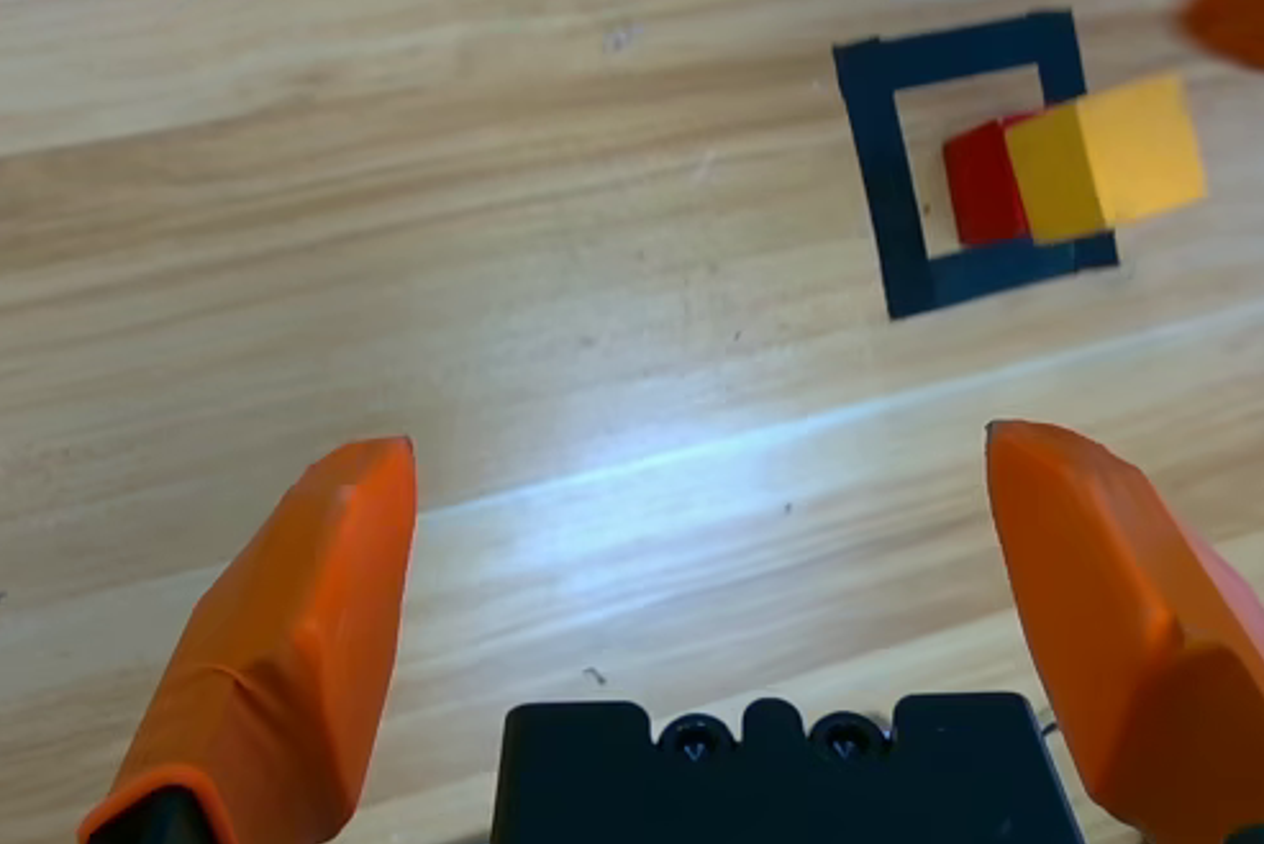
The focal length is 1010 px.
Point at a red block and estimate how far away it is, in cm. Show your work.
Location: (983, 183)
Opposite edges: (989, 124), (989, 242)
Apparent size = 242 - 124 = 118 px
True size: about 4.2 cm
Distance = focal length * true size / apparent size = 1010 * 4.2 / 118 = 35.9 cm
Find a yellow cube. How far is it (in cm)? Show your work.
Location: (1114, 157)
Opposite edges: (1087, 96), (1126, 221)
Apparent size = sqrt((1126 - 1087)^2 + (221 - 96)^2) = 131 px
True size: about 4.0 cm
Distance = focal length * true size / apparent size = 1010 * 4.0 / 131 = 30.8 cm
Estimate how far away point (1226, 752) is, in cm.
9.1
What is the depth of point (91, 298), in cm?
31.6
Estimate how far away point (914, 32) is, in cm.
37.6
